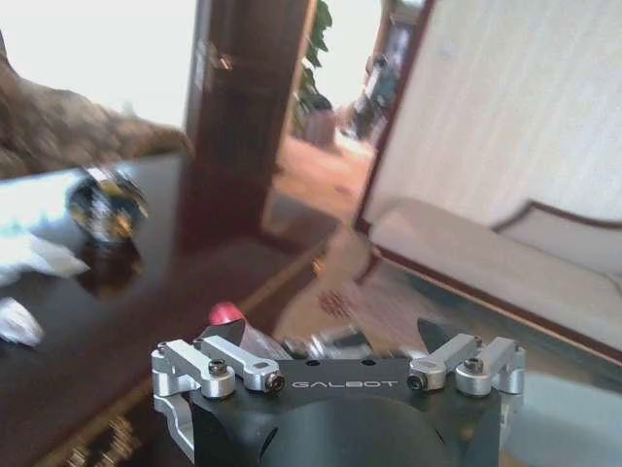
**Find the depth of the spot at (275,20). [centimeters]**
234.7

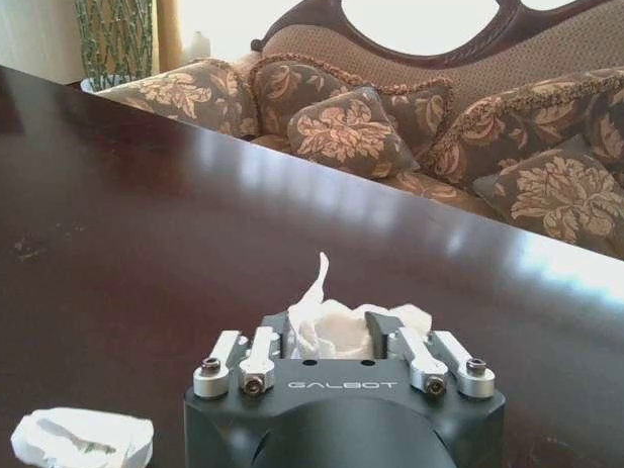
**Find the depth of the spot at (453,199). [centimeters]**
117.6

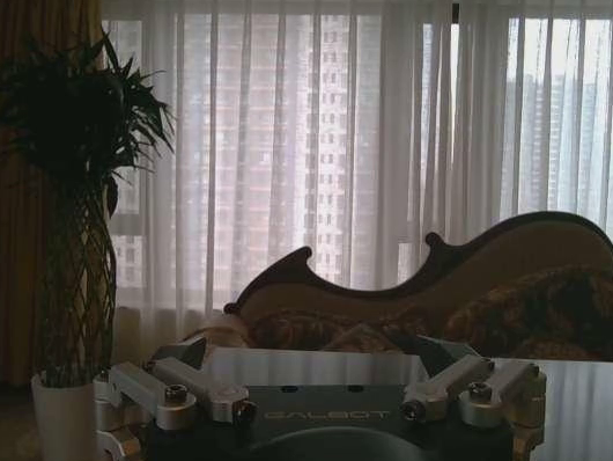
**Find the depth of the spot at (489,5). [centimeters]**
253.9

